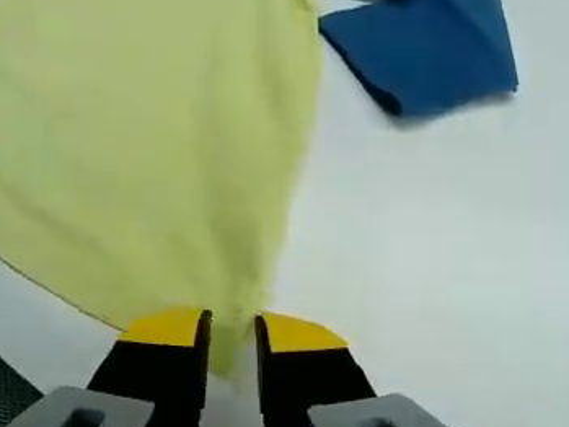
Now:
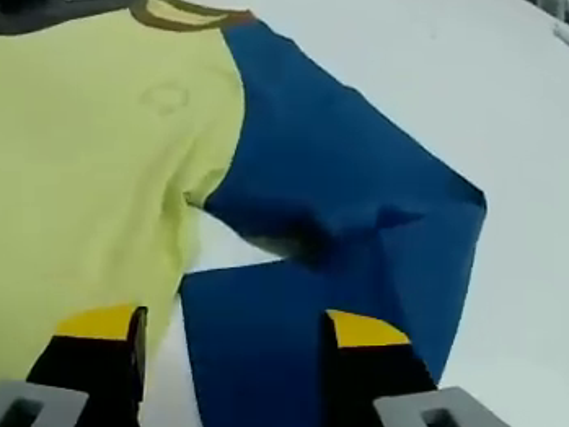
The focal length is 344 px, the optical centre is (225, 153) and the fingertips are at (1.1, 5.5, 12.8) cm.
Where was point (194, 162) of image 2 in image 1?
out of view
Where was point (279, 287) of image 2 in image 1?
[386, 15]
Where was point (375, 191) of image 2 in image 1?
out of view
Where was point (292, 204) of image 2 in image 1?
out of view
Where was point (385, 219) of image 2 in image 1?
out of view
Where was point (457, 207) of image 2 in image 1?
out of view
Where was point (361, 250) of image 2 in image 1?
out of view
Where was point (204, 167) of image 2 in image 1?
out of view
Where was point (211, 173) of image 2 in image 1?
out of view
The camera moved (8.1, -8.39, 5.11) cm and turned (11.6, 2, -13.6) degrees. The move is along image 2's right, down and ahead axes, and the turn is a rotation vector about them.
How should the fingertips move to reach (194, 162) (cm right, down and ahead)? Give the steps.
In image 1: out of view, so can't triangulate
Depth ~ 19.3 cm
Right of the camera = (x - centre x) * depth / focal length = (194 - 225) * 19.3 / 344 = -1.7 cm
Down from the camera = (y - centre y) * depth / focal length = (162 - 153) * 19.3 / 344 = 0.5 cm
Offset = (right, down, depth) - fingertips = (-1.7, 0.5, 19.3) - (1.1, 5.5, 12.8) = (-2.8, -5.0, 6.5) cm
Between the fingers? no
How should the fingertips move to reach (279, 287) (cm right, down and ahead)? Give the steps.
In image 1: (386, 15)
Lens distortion: too large to triangulate
Depth ~ 14.9 cm
Right of the camera ~ 2.5 cm
Down from the camera ~ 6.2 cm
Offset = (right, down, depth) - fingertips = (2.5, 6.2, 14.9) - (1.1, 5.5, 12.8) = (1.4, 0.7, 2.1) cm
Between the fingers? no
